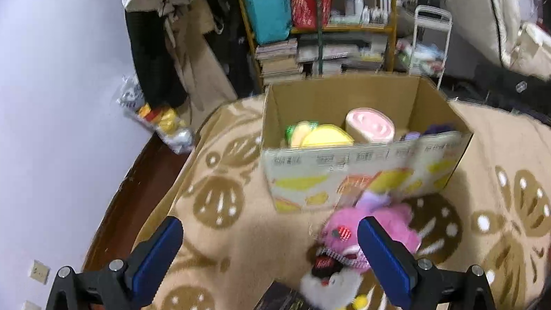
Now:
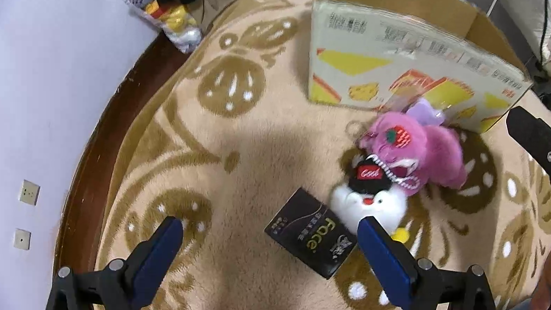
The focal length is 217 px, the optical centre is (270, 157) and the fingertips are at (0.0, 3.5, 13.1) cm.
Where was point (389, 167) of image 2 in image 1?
[341, 255]
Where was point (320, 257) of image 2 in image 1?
out of view
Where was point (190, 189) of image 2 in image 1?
[196, 285]
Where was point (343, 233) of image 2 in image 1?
[310, 308]
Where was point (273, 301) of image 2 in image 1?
out of view
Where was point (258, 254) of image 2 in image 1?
out of view
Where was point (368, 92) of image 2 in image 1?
[321, 198]
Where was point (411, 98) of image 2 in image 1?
[357, 194]
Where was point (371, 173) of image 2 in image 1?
[325, 263]
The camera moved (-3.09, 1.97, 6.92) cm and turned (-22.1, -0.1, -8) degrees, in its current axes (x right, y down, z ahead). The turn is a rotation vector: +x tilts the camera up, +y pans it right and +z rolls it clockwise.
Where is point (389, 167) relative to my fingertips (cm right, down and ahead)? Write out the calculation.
In image 1: (341, 255)
Lens distortion: too large to triangulate
Depth ≈ 15.2 cm
Right of the camera ≈ 9.3 cm
Down from the camera ≈ 0.8 cm
Offset = (right, down, depth) - fingertips = (9.3, 0.8, 15.2) - (0.0, 3.5, 13.1) = (9.3, -2.7, 2.1) cm
Between the fingers? no
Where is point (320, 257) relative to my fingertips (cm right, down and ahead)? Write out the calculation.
In image 1: out of view, so can't triangulate
Depth ≈ 14.3 cm
Right of the camera ≈ 3.6 cm
Down from the camera ≈ 7.3 cm
Offset = (right, down, depth) - fingertips = (3.6, 7.3, 14.3) - (0.0, 3.5, 13.1) = (3.6, 3.8, 1.2) cm
Between the fingers? no
